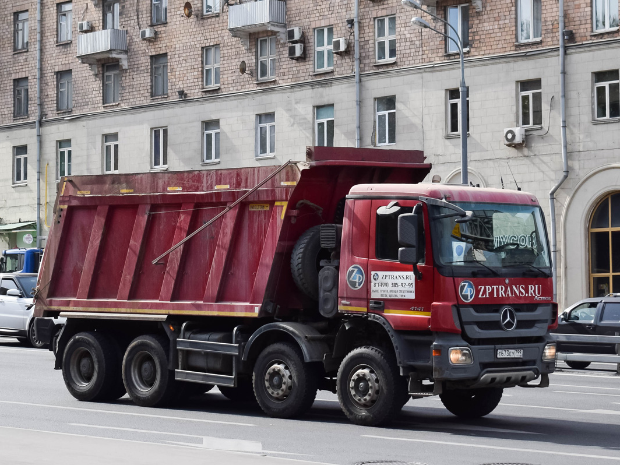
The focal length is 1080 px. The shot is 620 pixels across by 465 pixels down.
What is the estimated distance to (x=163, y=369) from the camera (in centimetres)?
1381

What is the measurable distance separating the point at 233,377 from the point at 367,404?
6.53 ft

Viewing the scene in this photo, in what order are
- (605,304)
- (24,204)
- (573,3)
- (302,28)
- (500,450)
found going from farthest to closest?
(24,204), (302,28), (573,3), (605,304), (500,450)

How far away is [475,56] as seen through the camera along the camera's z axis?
32.9m

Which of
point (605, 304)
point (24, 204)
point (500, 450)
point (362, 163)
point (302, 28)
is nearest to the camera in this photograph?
point (500, 450)

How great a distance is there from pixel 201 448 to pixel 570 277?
75.7ft

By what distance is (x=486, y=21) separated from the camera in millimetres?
32750

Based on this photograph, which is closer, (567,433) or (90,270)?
(567,433)

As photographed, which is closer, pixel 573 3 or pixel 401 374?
pixel 401 374

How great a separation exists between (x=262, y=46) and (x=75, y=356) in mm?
24677

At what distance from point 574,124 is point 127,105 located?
1830cm

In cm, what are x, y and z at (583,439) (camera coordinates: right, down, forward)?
(285, 215, 1132)

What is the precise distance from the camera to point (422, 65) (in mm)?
34042

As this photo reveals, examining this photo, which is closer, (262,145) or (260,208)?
(260,208)

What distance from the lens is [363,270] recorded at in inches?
471

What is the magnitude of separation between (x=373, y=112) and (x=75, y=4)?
50.0ft

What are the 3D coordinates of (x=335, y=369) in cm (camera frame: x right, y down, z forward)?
(29, 156, 1233)

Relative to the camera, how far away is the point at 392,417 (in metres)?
11.7

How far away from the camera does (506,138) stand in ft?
105

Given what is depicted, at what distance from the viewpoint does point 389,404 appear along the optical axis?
11565mm

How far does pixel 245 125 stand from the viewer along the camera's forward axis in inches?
1517

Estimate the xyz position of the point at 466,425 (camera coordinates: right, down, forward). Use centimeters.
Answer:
(180, 222, 1248)

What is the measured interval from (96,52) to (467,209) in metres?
32.2
